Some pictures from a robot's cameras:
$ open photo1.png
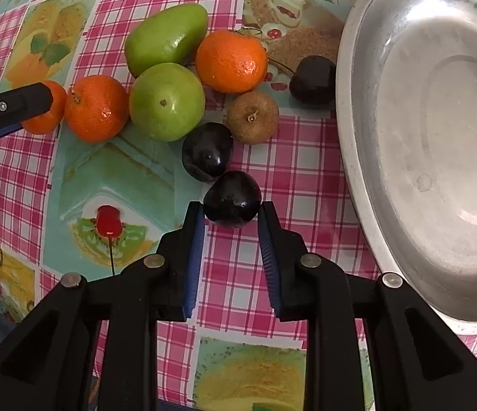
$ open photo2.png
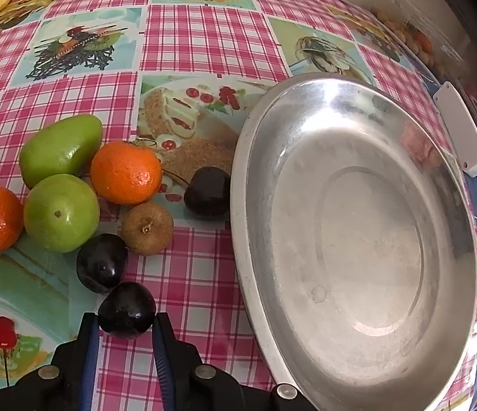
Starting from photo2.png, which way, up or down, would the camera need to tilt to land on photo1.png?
down
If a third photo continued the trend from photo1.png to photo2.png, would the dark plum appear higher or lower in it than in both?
lower
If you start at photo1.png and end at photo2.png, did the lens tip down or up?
up
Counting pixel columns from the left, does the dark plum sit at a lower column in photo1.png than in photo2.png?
no
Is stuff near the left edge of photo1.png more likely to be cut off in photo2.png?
yes
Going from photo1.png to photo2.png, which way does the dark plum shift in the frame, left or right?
left
